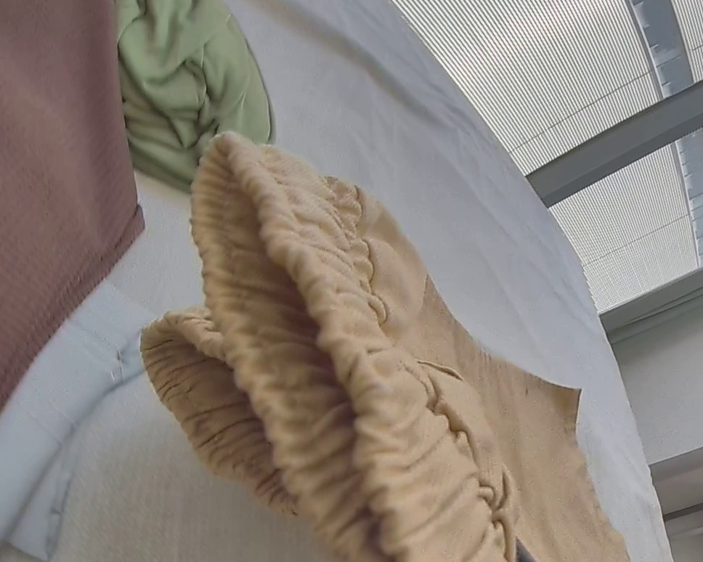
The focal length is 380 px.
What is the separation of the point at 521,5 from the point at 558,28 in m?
0.148

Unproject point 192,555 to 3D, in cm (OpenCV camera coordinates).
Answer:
(-5.8, 8.8, 10.5)

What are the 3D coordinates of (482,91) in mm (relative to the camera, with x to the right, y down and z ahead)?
(409, -652, 1155)

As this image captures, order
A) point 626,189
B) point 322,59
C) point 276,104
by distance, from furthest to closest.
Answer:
point 626,189, point 322,59, point 276,104

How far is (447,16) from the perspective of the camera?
0.977 m

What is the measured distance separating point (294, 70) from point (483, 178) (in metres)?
0.450

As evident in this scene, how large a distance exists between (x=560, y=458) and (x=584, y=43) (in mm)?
1303

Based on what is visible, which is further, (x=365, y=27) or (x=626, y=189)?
(x=626, y=189)

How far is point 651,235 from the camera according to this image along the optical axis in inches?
55.99

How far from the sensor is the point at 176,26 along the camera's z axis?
0.162 meters

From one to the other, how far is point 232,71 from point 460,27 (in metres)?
1.113

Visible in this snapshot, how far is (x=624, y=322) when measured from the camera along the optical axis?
1.678 meters

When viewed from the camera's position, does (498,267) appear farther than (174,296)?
Yes

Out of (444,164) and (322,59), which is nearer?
(322,59)

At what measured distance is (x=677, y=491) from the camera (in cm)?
153.4

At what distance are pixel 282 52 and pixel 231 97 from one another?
0.158m

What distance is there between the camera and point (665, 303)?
1534 mm

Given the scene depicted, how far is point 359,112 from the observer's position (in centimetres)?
35.7

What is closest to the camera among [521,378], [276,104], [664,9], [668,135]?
[276,104]

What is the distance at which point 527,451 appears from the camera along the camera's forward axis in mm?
256

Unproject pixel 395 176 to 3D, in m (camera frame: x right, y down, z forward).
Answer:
(0.039, -0.099, 0.349)

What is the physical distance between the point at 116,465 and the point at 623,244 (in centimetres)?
194.7

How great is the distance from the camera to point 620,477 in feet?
1.579
